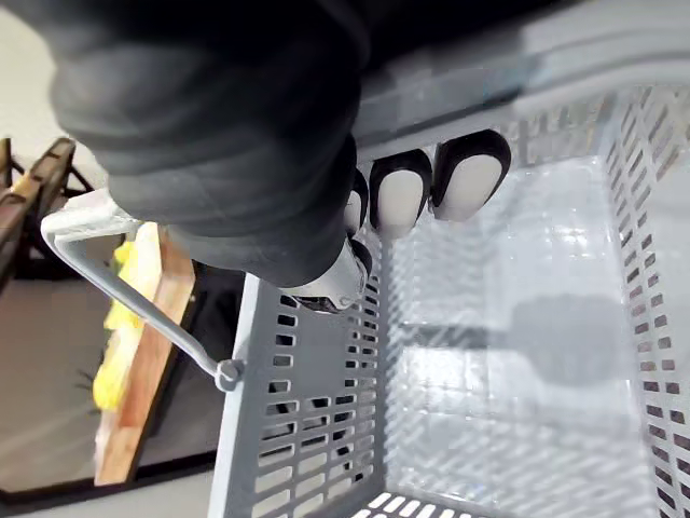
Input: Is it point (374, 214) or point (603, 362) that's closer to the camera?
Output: Point (374, 214)
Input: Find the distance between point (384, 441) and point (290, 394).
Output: Around 14.7 cm
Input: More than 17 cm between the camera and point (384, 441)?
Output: Yes
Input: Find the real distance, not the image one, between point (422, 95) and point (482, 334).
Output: Around 27.8 cm
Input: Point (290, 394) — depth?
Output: Around 22.2 cm
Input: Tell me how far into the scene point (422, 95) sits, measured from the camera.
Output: Around 6.3 cm
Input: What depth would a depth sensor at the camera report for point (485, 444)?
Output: Around 27.8 cm
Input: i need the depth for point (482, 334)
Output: Around 29.9 cm
